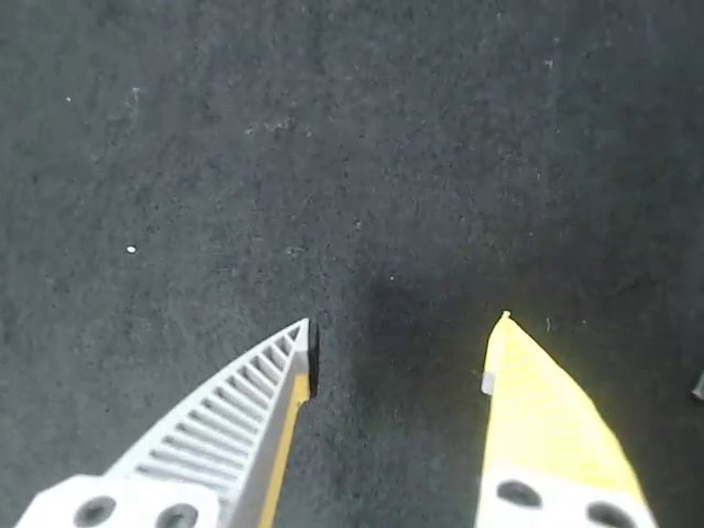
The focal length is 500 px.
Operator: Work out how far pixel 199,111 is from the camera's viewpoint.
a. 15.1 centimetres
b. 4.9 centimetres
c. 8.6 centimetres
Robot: a
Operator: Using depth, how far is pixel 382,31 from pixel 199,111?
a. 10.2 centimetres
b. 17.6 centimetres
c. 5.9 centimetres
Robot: c
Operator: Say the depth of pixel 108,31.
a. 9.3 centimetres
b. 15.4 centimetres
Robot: b
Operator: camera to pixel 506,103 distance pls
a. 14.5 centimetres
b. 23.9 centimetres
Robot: a
